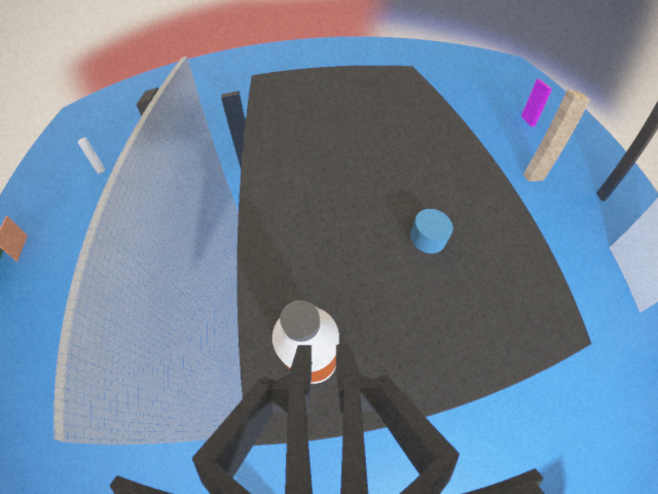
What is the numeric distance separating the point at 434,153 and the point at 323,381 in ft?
1.646

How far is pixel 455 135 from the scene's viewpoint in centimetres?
62.4

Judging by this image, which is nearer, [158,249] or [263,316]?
[263,316]

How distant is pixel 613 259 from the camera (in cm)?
149.6

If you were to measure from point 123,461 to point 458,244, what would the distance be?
1692 millimetres

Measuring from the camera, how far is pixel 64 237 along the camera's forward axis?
1.649 m

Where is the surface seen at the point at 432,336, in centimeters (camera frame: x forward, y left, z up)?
(36.9, -14.2, -12.2)

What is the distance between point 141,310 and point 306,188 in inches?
14.78

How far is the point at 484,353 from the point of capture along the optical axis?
13.77 inches

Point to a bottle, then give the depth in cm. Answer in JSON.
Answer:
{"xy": [303, 329], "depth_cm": 20.7}

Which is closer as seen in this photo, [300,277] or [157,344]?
[300,277]

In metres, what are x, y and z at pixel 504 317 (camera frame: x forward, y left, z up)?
(0.377, -0.267, -0.107)

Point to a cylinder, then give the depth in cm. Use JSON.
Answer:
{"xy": [431, 231], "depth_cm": 42.0}

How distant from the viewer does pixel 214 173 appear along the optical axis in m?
1.018

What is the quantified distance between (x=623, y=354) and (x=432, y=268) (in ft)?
6.657

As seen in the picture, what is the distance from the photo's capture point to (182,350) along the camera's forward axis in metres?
0.562

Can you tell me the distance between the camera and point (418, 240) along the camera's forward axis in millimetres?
432

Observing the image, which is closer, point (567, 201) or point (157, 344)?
point (157, 344)

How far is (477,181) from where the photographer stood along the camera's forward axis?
0.535 metres
